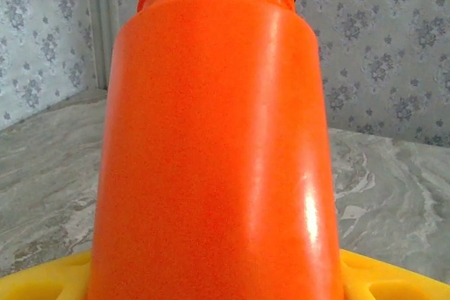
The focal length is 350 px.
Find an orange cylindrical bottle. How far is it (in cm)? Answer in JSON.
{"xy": [217, 241], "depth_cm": 5.3}
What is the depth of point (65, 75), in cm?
64.5
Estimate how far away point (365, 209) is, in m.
0.391
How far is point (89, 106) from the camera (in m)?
0.618
